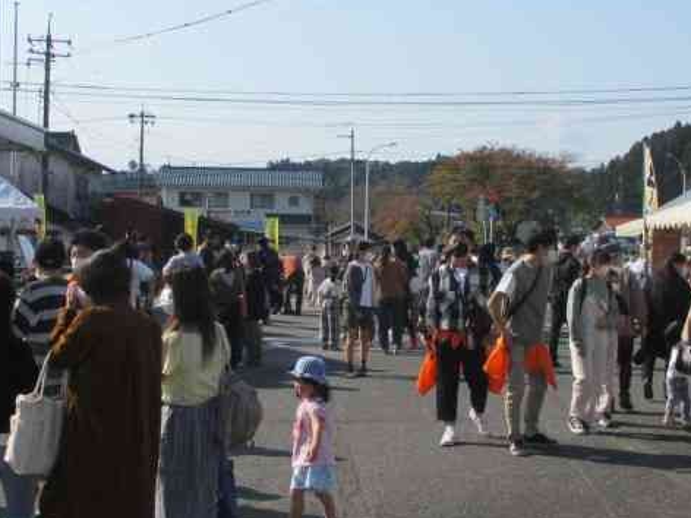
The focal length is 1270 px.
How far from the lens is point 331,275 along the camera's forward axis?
22.4 m

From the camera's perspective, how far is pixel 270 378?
16.7 m

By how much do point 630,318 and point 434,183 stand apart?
168 feet

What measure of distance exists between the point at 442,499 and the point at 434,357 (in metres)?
2.29

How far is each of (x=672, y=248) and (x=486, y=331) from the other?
17.8 m

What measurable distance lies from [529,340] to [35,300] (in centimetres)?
436

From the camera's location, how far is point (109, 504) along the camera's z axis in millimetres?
5464

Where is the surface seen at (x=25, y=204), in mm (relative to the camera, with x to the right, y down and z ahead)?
(-4104, -703, 16312)

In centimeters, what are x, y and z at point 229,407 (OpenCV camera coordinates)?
(-60, 77, 658)

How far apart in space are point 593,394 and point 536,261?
1.89 metres

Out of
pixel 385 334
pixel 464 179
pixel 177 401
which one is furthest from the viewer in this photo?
pixel 464 179

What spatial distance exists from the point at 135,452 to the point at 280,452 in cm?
538

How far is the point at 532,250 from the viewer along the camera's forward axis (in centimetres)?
1058

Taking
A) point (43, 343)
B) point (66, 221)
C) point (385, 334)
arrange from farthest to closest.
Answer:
point (66, 221) → point (385, 334) → point (43, 343)

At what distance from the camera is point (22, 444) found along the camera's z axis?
5.40 m

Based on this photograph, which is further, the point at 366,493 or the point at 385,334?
the point at 385,334

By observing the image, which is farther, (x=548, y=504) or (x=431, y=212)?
(x=431, y=212)

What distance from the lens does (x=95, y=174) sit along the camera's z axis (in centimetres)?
6425

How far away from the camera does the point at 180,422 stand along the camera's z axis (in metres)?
6.32

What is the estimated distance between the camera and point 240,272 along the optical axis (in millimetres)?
17627

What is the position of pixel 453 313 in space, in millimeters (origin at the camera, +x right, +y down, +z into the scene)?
(915, 468, 10792)

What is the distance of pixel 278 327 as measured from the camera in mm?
27666
